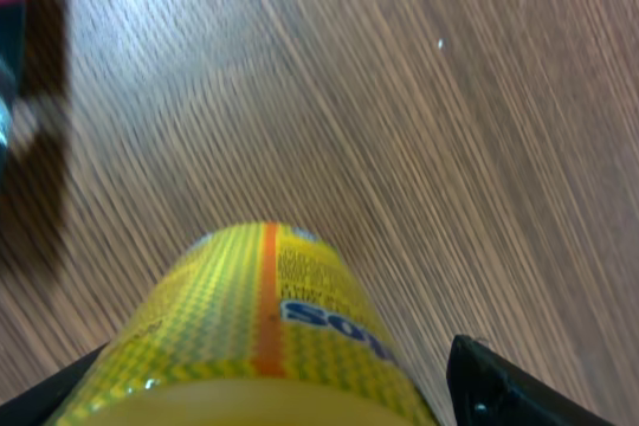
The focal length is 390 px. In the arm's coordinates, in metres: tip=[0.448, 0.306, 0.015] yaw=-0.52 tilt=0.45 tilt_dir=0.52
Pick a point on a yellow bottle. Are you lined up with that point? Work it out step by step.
Yellow bottle: at (253, 347)
Where the gripper would land: (276, 320)
Error right in the picture ≈ -0.014 m
Error up in the picture ≈ 0.017 m (as if seen from straight overhead; perspective puts the point's pixel below the landing spot)
Picture right, in the arm's axes = (cos(yaw), sin(yaw)) = (cos(-0.52), sin(-0.52)) = (0.868, -0.497)
Picture up, in the arm's axes = (-sin(yaw), cos(yaw)) = (0.497, 0.868)
Move = error right · picture right + error up · picture up = -0.014 · (0.868, -0.497) + 0.017 · (0.497, 0.868) = (-0.004, 0.022) m
New position = tip + move = (0.448, 0.306) + (-0.004, 0.022) = (0.444, 0.328) m
Distance to move = √((-0.004)² + 0.022²) = 0.022 m
Lined up (within 0.02 m)? 0.022 ≥ 0.02, so no
